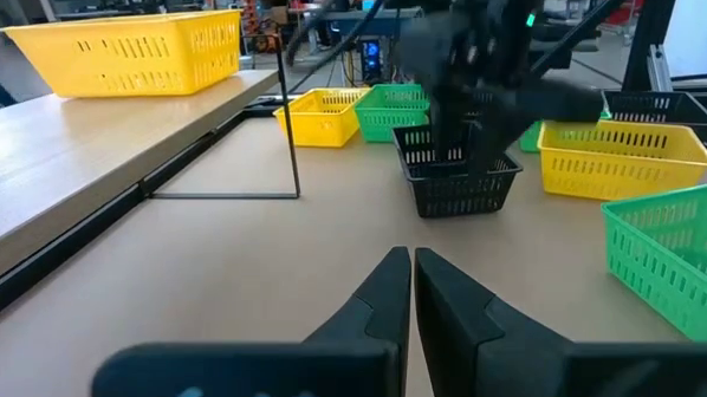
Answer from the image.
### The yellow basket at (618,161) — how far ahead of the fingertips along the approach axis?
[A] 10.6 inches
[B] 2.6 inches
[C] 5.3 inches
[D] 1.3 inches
[A] 10.6 inches

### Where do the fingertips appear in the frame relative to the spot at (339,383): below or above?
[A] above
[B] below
[A] above

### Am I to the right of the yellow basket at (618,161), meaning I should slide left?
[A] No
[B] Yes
[A] No

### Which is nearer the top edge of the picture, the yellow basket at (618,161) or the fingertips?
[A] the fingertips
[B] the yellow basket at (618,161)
[B] the yellow basket at (618,161)

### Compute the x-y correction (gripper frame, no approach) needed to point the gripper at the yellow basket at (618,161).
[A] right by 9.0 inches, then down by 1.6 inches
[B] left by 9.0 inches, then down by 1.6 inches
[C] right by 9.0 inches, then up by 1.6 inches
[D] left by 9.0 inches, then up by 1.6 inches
[A] right by 9.0 inches, then down by 1.6 inches

